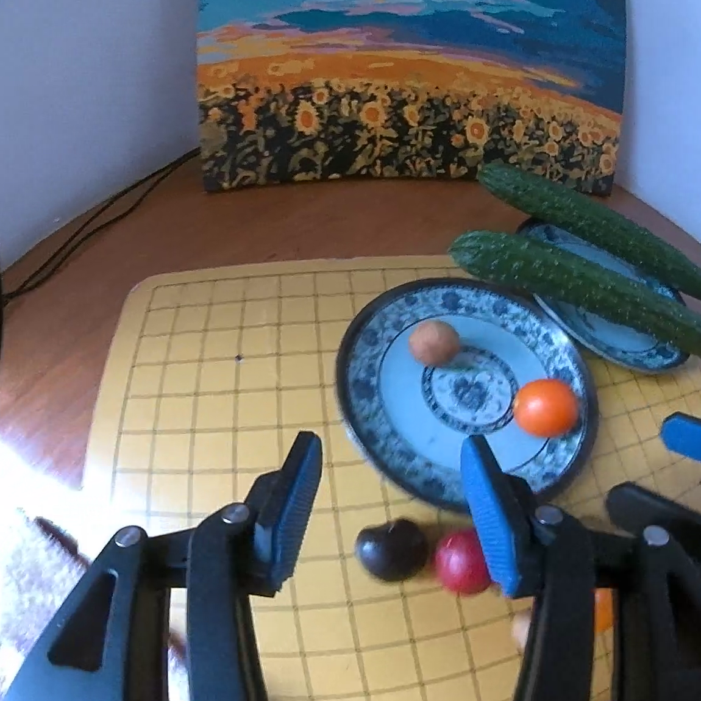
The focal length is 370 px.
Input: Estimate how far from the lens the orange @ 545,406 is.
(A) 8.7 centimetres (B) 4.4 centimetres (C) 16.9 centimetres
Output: C
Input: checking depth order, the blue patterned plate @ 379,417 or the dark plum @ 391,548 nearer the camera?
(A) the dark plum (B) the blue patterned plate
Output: A
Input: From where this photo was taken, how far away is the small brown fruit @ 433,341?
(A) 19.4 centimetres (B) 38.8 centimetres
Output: A
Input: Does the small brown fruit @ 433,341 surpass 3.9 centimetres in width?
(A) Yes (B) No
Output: B
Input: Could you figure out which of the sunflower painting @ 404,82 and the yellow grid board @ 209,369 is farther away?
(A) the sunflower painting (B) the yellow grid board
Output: A
